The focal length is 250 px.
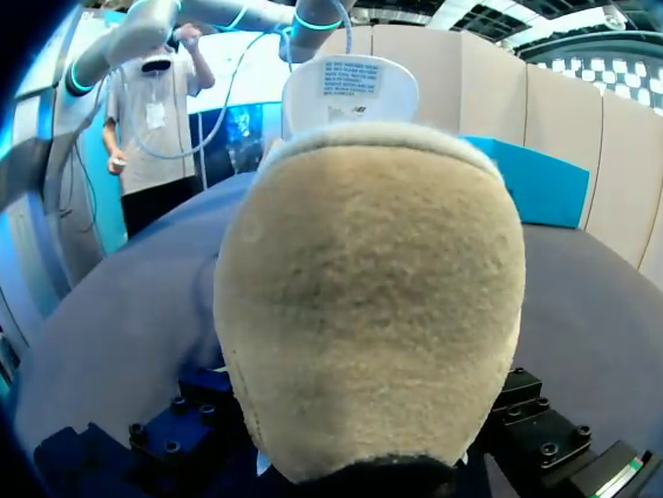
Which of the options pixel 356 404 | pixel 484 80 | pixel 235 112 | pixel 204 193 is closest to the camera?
pixel 356 404

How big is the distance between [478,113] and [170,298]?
80.57 inches

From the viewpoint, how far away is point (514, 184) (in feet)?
1.073

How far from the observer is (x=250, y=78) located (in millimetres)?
1439

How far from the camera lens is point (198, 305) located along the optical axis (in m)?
0.188

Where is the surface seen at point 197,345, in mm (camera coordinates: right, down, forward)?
(-97, 65, 147)

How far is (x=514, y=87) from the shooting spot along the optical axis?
1315mm

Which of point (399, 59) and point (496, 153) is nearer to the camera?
point (496, 153)

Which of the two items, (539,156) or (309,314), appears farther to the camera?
(539,156)

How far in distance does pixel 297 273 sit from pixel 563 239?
1.584 feet

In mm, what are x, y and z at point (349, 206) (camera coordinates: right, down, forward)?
(3, -8, 43)

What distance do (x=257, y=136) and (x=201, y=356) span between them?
223.8cm

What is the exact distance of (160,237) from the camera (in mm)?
345

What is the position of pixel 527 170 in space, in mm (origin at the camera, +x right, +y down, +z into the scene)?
(331, -145, 313)

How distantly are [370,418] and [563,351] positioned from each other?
0.179 m

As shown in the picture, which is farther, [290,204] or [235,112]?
[235,112]

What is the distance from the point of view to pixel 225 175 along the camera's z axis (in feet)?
6.578

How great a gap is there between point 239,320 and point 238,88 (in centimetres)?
196.4

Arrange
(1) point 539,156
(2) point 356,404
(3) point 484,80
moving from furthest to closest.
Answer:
(3) point 484,80, (1) point 539,156, (2) point 356,404

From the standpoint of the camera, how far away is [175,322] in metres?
0.168

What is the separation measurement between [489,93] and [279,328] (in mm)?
2165

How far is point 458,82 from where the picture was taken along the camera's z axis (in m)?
1.338

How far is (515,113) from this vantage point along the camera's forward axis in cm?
142.6
